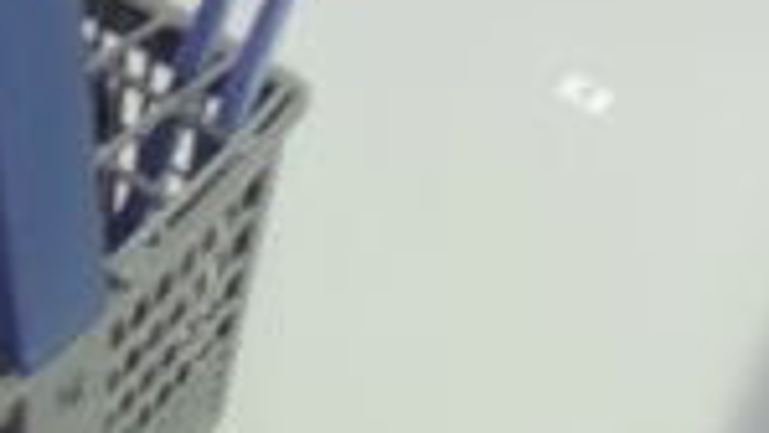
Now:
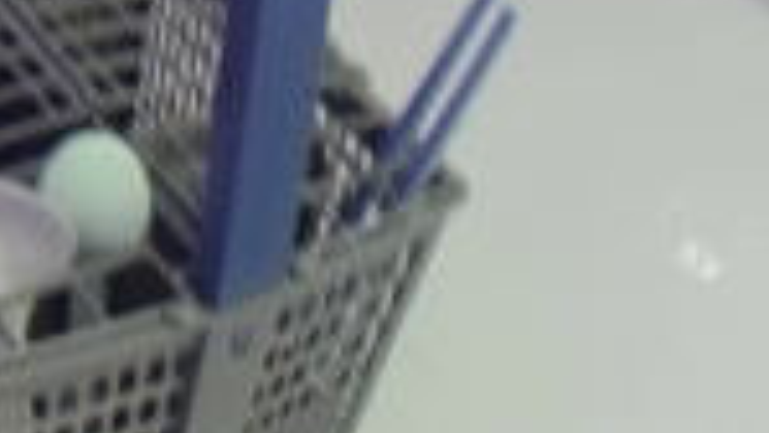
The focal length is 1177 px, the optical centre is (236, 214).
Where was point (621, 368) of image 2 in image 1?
[517, 238]
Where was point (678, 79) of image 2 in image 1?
out of view
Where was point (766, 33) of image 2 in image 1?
out of view
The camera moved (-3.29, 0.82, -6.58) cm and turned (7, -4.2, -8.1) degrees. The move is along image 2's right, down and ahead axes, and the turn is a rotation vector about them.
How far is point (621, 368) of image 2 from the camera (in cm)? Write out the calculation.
Same point in image 1: (517, 238)
Lens distortion: too large to triangulate
Depth by eye ≈ 42.1 cm
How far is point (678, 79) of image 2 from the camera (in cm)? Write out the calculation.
Same point in image 1: out of view, so can't triangulate
Depth by eye ≈ 58.3 cm
